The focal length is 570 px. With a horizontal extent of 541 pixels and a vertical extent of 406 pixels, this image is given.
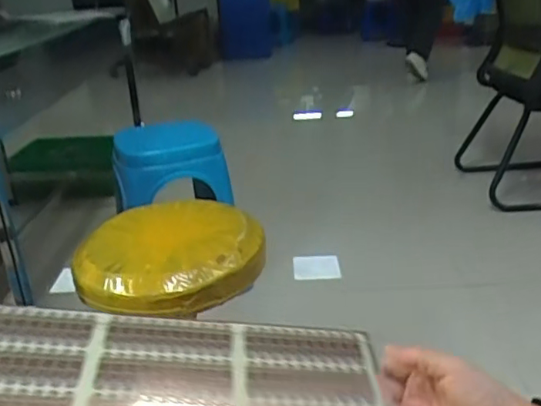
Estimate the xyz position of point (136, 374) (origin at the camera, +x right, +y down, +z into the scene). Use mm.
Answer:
(-99, 125, 418)

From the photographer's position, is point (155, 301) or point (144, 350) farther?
point (155, 301)

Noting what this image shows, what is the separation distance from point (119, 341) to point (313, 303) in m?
1.124

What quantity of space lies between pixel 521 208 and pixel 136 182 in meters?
1.332

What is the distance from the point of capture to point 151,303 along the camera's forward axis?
0.822 metres

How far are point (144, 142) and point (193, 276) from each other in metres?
0.649

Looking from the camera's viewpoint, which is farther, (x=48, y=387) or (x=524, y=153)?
(x=524, y=153)

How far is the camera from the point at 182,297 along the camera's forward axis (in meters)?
0.832

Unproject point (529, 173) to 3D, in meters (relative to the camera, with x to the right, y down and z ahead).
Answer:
(1.099, -0.124, 2.402)

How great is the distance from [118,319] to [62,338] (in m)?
0.045

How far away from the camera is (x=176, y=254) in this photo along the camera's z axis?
89.5 centimetres

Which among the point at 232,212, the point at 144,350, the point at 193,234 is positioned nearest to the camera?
the point at 144,350

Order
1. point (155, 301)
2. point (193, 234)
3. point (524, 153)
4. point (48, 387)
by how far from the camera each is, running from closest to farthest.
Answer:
point (48, 387)
point (155, 301)
point (193, 234)
point (524, 153)

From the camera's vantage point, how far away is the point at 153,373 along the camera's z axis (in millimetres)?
422

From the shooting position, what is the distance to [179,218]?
3.259 feet

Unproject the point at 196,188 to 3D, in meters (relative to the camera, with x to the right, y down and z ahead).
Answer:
(-0.198, -0.039, 1.512)

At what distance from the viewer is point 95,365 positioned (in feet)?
1.375

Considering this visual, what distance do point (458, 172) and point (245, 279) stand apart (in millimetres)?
1670

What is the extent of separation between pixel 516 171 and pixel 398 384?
6.970ft

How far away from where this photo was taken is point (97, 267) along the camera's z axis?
877mm

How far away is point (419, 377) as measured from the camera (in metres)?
0.455

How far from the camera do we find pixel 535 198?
2.091m

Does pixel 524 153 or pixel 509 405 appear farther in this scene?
pixel 524 153
